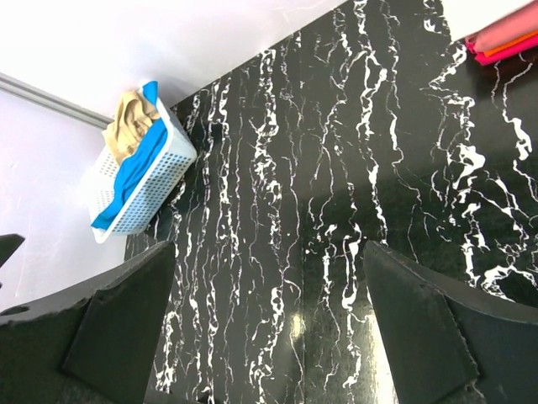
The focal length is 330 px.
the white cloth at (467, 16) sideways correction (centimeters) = 21.9 right
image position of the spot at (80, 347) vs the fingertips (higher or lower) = lower
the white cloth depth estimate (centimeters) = 36.0
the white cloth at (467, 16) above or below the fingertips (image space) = above
